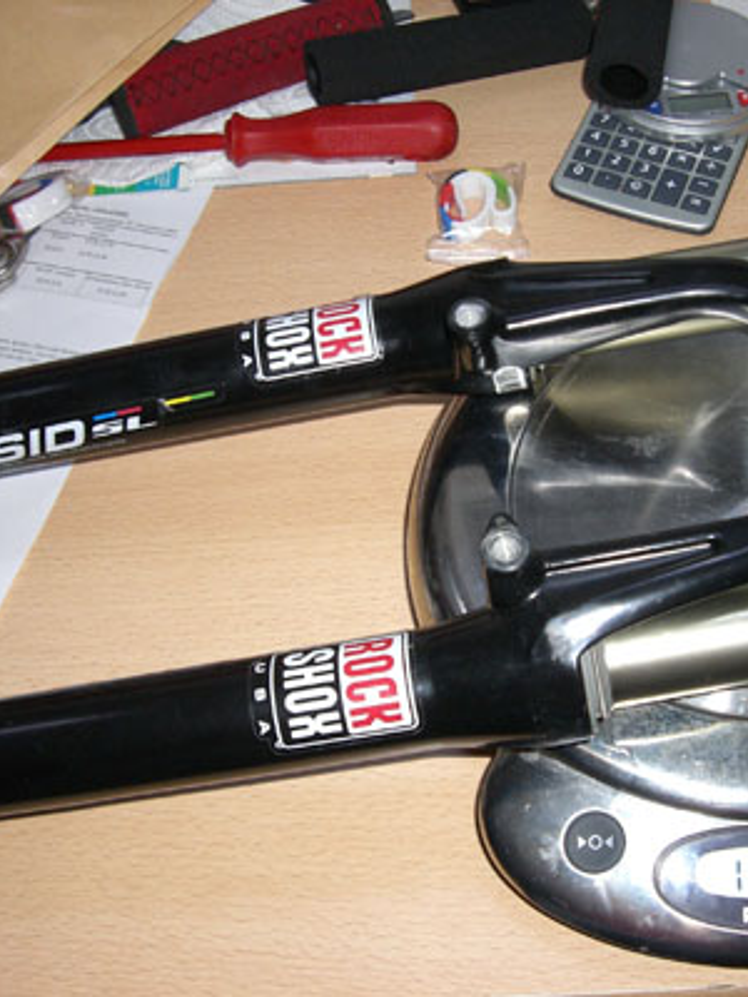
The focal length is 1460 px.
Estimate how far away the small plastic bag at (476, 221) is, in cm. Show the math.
Endpoints: (426, 249), (528, 249)
Actual size ≈ 4.3 cm
Size in pixels = 528 - 426 = 102 px
Distance from the camera = focal length · actual size / size in pixels = 1460 · 4.3 / 102 = 61.5 cm
